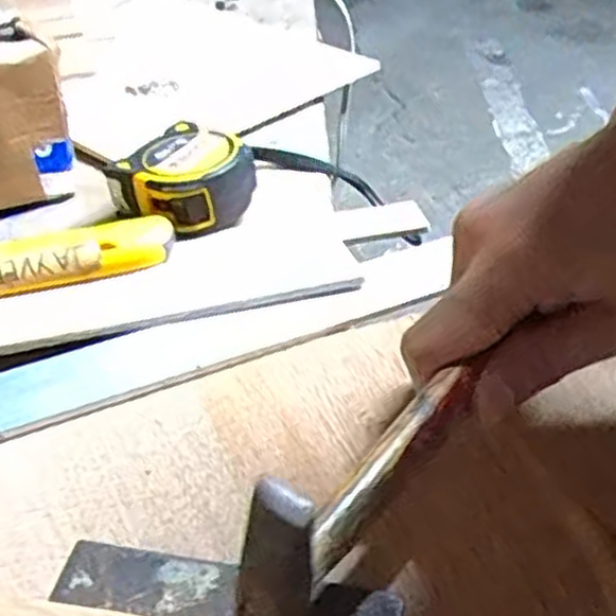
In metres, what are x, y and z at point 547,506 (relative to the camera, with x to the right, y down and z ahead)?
(0.091, 0.075, 0.303)

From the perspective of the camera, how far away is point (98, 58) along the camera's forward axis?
0.647 metres

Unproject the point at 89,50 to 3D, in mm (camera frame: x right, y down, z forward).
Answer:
(-167, -196, 655)

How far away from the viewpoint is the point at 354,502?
226 mm

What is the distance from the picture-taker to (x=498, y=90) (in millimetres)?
2554

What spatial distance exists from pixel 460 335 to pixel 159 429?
0.453 ft

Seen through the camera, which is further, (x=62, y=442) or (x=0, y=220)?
(x=0, y=220)

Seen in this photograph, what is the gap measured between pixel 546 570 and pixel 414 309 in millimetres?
151

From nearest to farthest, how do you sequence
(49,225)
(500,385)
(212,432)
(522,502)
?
(500,385) < (522,502) < (212,432) < (49,225)

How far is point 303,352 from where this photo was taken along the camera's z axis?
14.63 inches

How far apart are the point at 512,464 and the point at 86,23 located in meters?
0.537

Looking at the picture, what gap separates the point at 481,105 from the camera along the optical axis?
2.467 metres

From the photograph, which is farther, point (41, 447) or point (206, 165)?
point (206, 165)

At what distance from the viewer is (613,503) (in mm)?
308

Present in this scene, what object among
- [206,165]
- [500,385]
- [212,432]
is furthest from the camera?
[206,165]

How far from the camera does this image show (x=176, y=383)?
356mm

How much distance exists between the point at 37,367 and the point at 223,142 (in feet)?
0.549

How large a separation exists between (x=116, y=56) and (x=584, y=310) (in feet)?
1.653

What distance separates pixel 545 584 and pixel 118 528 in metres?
0.155

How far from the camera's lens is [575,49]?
2.703 m

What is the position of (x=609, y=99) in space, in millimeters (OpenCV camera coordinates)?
(909, -625, 2507)

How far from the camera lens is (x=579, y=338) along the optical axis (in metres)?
0.270

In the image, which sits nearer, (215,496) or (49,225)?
(215,496)
